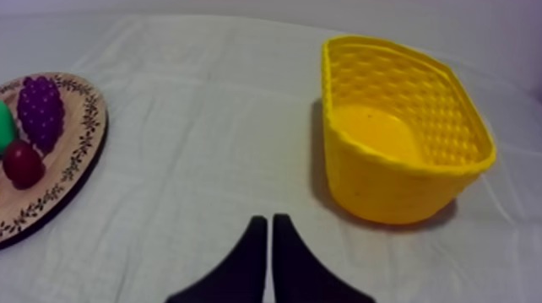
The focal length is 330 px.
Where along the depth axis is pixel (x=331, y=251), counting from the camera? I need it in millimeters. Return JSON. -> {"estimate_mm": 291}
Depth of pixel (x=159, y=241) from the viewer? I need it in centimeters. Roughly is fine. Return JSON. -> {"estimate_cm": 27}
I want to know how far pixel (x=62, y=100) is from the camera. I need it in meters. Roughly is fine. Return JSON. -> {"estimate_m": 0.38}
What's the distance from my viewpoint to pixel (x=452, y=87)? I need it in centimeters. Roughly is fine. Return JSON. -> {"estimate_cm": 36}
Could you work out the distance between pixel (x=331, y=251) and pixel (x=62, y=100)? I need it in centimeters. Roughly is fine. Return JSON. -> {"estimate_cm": 39}
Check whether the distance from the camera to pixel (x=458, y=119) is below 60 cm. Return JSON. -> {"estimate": true}
